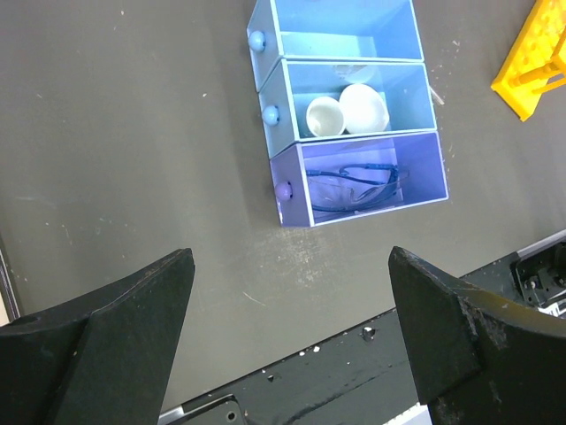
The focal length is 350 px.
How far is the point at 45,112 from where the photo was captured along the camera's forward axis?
0.301 metres

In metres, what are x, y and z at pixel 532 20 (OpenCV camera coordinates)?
(0.381, -0.298, 0.531)

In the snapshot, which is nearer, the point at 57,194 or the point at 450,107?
the point at 57,194

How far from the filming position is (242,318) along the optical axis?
0.349 m

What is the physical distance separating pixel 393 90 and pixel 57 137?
351mm

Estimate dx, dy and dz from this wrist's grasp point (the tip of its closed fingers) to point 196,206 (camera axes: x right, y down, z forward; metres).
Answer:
(-0.091, -0.025, 0.193)

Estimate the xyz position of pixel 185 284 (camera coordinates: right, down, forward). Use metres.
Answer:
(-0.041, 0.029, 0.139)

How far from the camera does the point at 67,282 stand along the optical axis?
29.7cm

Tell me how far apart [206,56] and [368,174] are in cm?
22.2

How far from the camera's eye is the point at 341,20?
38.2 centimetres

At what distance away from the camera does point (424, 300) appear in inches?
4.29

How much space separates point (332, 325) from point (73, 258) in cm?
26.6

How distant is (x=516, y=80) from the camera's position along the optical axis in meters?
0.490

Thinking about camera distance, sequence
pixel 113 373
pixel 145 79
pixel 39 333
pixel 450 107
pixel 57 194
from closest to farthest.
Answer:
pixel 39 333, pixel 113 373, pixel 57 194, pixel 145 79, pixel 450 107

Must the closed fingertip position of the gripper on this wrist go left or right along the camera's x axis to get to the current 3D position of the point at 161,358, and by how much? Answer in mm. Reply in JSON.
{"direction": "left", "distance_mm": 43}

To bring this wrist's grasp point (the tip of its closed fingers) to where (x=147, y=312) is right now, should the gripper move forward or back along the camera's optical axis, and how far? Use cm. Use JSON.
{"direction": "back", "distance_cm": 4.6}

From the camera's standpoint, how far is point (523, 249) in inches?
19.75

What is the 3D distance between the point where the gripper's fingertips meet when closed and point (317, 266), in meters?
0.240

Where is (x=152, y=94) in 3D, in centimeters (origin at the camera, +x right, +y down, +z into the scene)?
(-13.2, -11.6, 33.5)

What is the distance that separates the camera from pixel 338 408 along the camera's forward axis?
1.224 feet

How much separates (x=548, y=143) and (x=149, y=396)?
0.654m

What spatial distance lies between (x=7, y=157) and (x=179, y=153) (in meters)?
0.140

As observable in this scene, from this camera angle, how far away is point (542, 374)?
5.8 cm

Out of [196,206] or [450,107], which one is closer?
[196,206]

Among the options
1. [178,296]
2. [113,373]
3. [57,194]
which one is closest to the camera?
[113,373]

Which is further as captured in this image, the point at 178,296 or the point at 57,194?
the point at 57,194

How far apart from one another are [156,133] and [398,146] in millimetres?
266
